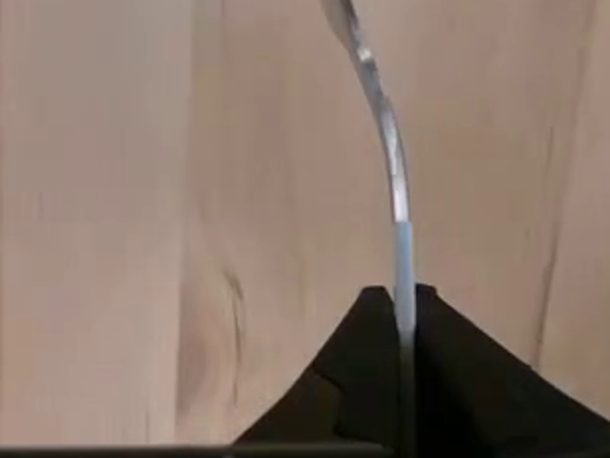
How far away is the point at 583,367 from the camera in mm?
167

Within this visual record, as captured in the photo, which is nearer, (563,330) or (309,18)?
(309,18)

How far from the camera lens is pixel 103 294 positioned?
15.6 centimetres

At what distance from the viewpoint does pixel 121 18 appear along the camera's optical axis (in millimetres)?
140

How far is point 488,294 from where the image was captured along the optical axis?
16.0 cm

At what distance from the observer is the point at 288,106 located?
0.480ft

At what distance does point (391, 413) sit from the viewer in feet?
0.217

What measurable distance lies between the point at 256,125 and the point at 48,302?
0.212 feet

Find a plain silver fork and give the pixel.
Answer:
(379, 119)

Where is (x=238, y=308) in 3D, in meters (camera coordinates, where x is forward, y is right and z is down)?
(0.158, -0.016, 0.019)

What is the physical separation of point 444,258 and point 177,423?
0.258 feet

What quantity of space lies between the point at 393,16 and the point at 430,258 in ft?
0.191

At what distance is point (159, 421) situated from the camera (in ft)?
0.541

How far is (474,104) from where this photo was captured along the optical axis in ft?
0.485

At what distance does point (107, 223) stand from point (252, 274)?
35 mm

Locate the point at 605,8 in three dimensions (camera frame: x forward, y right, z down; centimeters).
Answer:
(14.4, 7.0, -5.1)
